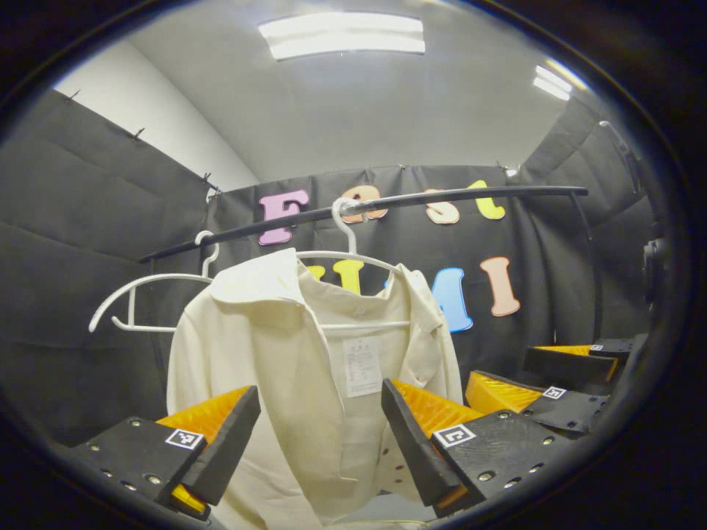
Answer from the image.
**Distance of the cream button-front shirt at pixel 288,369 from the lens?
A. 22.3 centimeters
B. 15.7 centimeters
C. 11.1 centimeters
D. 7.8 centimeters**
A.

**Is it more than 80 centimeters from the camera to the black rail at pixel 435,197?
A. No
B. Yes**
A.

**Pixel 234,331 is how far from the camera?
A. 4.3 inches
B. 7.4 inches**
B.

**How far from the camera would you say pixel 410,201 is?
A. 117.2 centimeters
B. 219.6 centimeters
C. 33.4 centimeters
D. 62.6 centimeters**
C.

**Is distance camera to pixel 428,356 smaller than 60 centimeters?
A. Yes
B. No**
A.

